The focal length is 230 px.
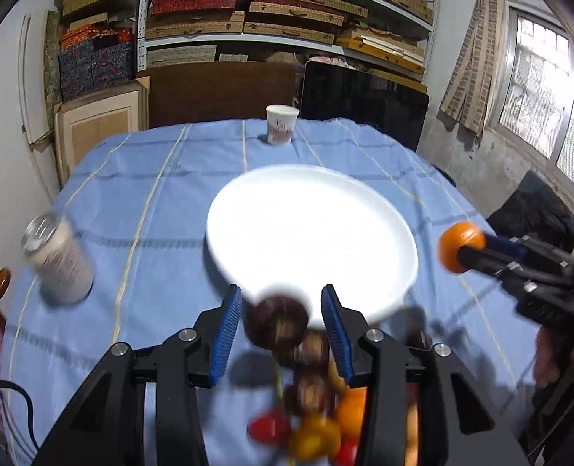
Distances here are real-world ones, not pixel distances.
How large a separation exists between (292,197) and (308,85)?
3.591 ft

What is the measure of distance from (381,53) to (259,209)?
4.863 feet

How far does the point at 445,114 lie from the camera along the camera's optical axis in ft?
4.17

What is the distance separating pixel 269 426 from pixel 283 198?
28.1cm

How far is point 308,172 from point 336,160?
0.16 metres

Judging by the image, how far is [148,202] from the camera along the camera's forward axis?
30.6 centimetres

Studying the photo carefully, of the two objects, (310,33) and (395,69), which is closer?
(310,33)

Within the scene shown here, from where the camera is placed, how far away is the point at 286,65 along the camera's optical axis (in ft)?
3.52

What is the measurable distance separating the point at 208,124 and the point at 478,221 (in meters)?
0.71

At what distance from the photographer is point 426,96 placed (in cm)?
127.6

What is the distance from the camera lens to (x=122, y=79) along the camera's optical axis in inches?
34.18

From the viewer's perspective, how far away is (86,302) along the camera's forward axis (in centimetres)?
17.6

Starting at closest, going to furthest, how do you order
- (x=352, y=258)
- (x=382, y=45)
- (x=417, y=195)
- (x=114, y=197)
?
(x=352, y=258)
(x=114, y=197)
(x=417, y=195)
(x=382, y=45)

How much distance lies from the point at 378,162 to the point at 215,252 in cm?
46.9

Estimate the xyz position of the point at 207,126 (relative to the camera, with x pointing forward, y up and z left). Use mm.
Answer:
(544, 278, 207)

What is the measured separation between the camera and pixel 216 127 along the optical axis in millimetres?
547

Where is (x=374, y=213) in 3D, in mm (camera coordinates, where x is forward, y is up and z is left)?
(329, 28, -130)

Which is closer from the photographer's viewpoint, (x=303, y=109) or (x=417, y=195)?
(x=417, y=195)

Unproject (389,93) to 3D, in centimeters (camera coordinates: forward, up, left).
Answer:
(123.3, 91.0, -68.1)

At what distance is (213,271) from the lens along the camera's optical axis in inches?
9.57

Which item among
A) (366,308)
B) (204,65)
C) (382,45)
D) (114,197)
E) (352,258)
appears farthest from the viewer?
(382,45)

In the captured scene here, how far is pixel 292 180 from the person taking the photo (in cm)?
35.1
